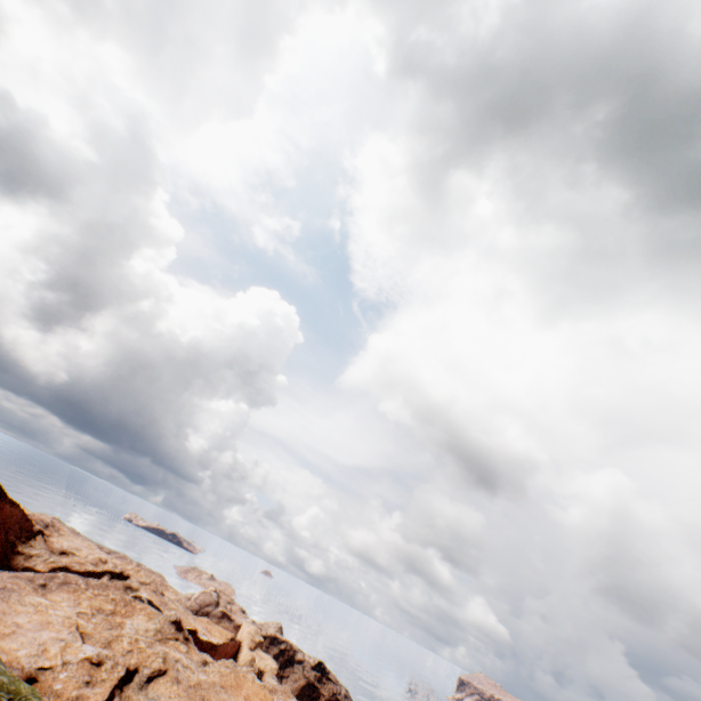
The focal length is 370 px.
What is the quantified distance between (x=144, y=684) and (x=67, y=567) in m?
36.9

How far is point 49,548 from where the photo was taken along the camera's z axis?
66102mm

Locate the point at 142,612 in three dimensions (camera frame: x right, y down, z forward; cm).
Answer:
(-3183, 3989, 5643)

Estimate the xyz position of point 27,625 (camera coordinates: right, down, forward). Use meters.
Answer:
(-31.38, 26.63, 36.02)

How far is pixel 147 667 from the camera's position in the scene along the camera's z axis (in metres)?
38.9

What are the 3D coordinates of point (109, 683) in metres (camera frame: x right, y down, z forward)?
(-22.15, 30.45, 33.98)

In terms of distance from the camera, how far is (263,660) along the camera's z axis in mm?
75015

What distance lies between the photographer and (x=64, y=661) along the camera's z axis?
3414cm

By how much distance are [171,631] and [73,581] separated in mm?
15596

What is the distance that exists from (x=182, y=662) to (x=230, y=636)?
3286cm

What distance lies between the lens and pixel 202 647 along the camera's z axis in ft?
216

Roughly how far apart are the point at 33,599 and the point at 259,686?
29.3 metres

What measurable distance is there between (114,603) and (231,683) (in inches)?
848

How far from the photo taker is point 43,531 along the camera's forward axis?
67.1 meters

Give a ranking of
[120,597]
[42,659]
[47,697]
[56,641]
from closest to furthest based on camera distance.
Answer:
[47,697] → [42,659] → [56,641] → [120,597]

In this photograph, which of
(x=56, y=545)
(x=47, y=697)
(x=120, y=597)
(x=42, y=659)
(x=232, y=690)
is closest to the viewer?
(x=47, y=697)

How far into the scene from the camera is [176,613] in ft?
186

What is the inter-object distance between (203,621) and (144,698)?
44.3m

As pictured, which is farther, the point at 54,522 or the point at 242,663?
the point at 54,522

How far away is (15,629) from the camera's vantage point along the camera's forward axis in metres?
34.6

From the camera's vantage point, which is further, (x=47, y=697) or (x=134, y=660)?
(x=134, y=660)

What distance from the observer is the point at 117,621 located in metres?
50.3
